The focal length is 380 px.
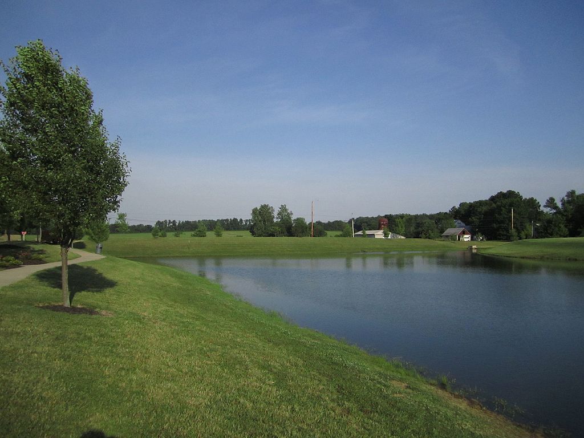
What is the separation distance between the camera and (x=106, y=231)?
5303 centimetres

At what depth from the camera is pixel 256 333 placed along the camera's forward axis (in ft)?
45.0

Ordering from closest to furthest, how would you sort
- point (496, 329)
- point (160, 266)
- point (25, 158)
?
1. point (25, 158)
2. point (496, 329)
3. point (160, 266)

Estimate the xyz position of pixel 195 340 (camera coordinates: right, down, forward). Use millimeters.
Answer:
(-2794, 3520, 11055)

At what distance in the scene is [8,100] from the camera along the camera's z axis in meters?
10.9

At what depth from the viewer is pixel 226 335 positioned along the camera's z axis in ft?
41.2

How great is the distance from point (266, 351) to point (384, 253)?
71.6 meters

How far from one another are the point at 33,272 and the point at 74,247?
146 feet

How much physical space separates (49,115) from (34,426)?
29.3ft

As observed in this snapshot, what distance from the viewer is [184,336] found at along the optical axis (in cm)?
1130

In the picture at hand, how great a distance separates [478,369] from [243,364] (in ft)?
27.1

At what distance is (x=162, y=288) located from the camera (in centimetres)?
2245

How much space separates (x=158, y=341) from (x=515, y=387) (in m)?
10.5

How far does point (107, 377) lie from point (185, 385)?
4.83ft

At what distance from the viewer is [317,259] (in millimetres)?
63875

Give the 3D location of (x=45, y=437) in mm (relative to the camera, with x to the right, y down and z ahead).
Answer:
(-3361, 2979, 5223)

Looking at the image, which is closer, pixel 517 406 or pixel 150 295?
pixel 517 406

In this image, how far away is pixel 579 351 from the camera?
48.0 ft

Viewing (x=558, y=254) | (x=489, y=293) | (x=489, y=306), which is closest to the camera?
(x=489, y=306)

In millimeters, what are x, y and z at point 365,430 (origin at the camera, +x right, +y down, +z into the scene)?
(1326, 3835, 6922)

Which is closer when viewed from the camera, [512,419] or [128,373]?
[128,373]

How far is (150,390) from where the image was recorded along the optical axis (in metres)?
7.19

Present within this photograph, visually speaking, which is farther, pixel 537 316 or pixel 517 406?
pixel 537 316
